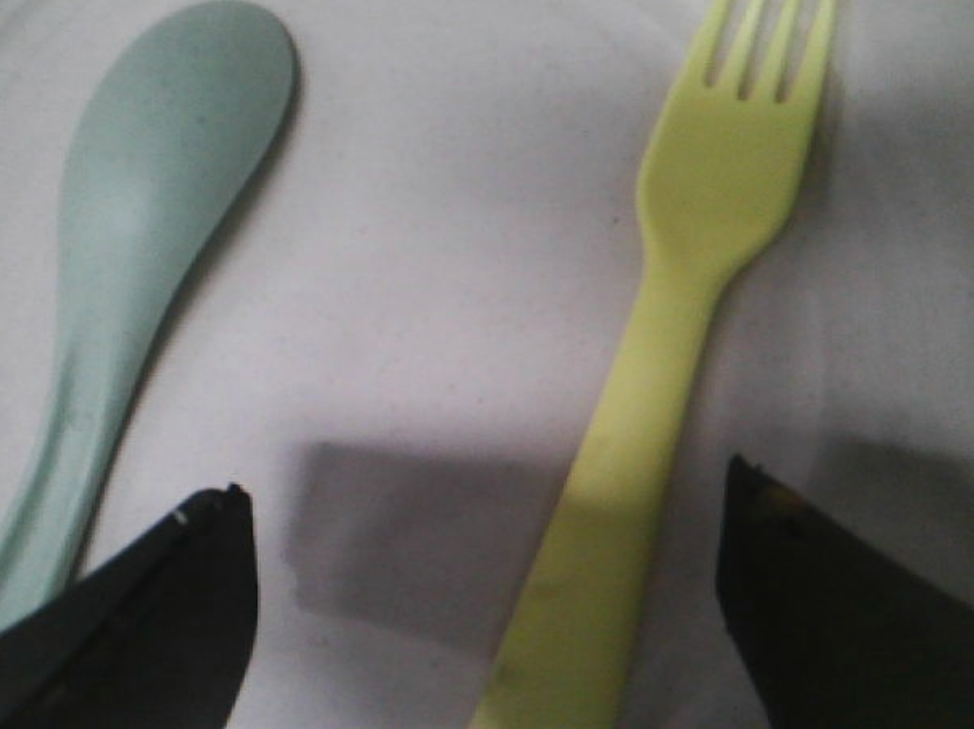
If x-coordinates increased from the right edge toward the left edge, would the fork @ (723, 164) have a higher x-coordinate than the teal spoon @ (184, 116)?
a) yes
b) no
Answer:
b
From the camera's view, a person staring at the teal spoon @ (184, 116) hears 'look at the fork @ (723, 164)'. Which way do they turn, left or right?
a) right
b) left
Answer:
a
